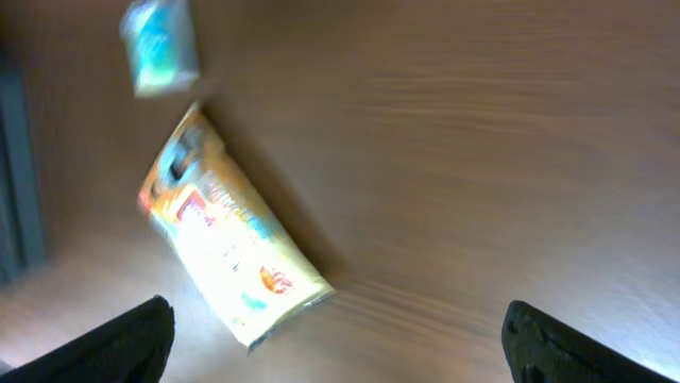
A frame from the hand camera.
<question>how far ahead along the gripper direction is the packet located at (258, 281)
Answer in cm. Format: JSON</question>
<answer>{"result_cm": 18.3}</answer>
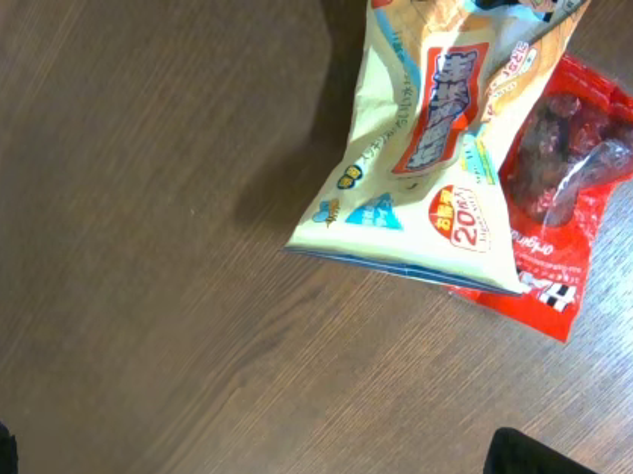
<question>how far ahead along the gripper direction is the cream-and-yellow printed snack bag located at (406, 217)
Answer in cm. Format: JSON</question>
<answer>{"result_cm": 18.9}</answer>
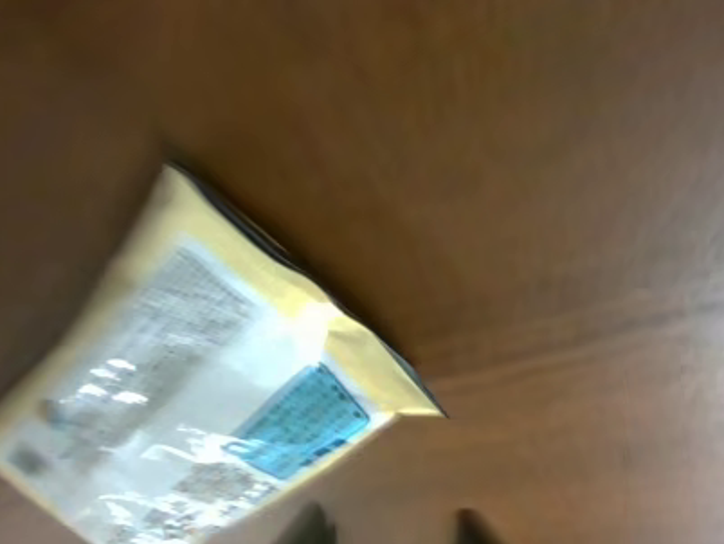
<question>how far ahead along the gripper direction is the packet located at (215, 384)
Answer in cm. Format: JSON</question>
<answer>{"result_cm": 13.4}</answer>
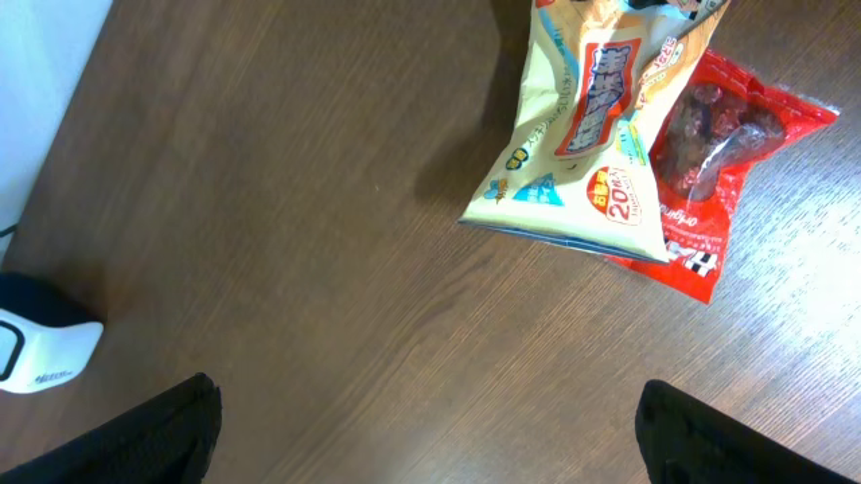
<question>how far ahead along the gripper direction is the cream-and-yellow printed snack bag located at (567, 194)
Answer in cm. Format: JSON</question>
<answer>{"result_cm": 18.9}</answer>
